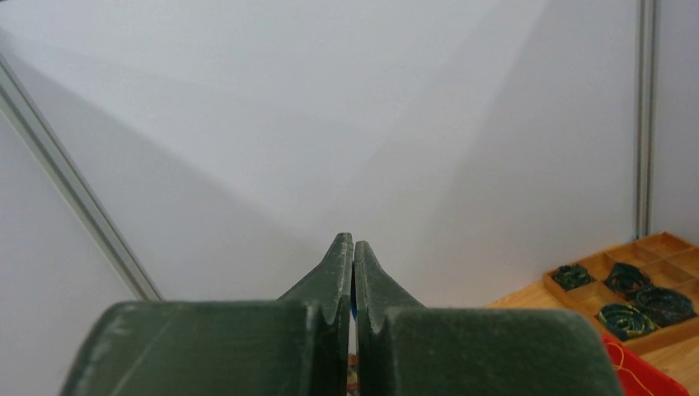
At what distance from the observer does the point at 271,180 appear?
700 mm

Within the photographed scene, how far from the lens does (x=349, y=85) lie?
678 mm

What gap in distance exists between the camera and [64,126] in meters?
0.58

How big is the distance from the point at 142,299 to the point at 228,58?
49.4 cm

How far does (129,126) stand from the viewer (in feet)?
1.99

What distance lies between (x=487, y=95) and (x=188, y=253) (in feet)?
2.30

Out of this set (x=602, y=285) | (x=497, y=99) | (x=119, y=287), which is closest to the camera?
(x=119, y=287)

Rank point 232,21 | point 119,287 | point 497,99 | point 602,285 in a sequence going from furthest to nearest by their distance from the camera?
point 602,285 > point 497,99 > point 119,287 > point 232,21

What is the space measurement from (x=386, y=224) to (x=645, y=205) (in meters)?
0.74

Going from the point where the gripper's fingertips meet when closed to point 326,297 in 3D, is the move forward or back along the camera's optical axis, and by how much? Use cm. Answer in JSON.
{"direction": "back", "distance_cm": 6.4}

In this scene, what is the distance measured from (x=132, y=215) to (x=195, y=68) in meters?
0.29

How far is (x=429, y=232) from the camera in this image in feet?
2.74

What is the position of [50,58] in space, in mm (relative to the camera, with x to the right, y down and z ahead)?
(-476, -222, 548)

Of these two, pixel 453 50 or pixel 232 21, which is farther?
pixel 453 50

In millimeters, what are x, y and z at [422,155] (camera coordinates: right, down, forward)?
(143, -99, 767)

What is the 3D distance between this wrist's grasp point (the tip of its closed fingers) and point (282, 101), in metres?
0.56

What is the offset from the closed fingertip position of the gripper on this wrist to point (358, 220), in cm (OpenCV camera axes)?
(0.8, 2.3, 62.9)

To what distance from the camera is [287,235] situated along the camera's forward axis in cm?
74.7

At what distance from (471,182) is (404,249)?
0.715ft

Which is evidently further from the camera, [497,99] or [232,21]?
[497,99]

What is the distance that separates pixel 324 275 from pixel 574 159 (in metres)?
0.96

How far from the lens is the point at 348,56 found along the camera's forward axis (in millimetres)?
660

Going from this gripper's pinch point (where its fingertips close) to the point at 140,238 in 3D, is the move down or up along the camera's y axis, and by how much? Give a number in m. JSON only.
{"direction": "down", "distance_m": 0.052}

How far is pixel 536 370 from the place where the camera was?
31 mm

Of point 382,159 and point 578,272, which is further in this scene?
point 578,272

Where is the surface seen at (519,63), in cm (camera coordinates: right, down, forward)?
(34.9, -29.3, 75.2)

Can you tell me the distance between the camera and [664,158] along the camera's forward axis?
0.87m
